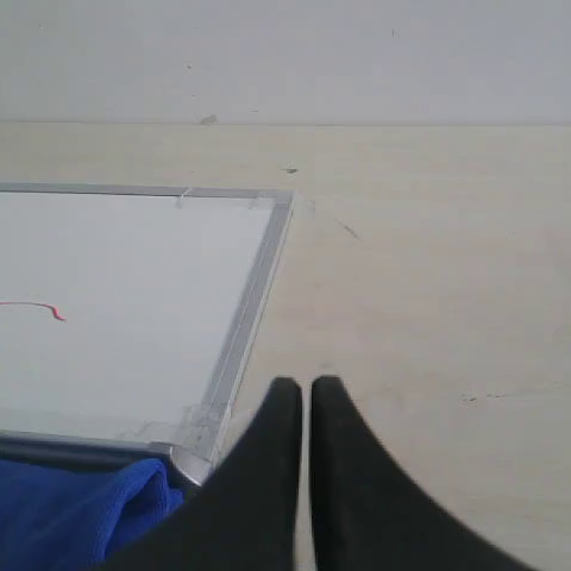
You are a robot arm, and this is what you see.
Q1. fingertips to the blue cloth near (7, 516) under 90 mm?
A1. no

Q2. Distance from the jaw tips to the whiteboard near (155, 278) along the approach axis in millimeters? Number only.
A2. 314

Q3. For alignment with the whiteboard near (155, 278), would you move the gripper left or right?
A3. left

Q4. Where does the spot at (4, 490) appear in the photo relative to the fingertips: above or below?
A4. below

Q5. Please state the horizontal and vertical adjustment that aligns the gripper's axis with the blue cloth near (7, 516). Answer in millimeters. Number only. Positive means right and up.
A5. -138, -132

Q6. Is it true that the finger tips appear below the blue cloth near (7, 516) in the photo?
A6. no

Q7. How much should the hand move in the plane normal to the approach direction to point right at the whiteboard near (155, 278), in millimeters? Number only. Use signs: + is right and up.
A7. -117, -97

